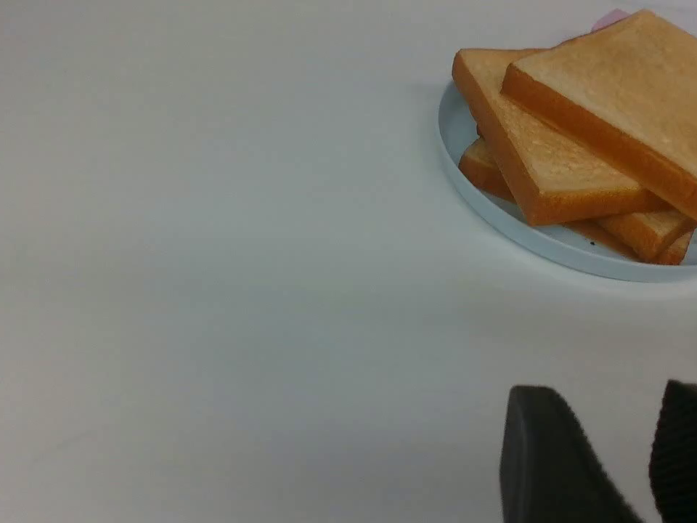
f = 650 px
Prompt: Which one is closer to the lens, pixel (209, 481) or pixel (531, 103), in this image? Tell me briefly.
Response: Going with pixel (209, 481).

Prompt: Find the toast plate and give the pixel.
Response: (563, 244)

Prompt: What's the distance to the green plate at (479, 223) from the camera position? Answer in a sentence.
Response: The camera can't see the green plate from here.

